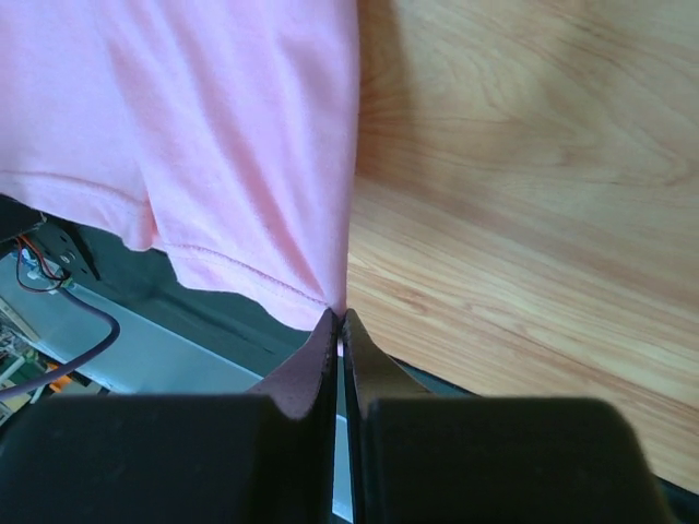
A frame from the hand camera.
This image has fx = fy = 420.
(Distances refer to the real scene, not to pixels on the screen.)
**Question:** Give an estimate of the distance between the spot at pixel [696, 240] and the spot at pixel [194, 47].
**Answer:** 16.9 cm

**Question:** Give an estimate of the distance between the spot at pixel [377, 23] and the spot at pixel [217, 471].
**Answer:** 12.5 cm

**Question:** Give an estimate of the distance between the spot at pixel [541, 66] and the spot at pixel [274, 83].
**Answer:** 7.8 cm

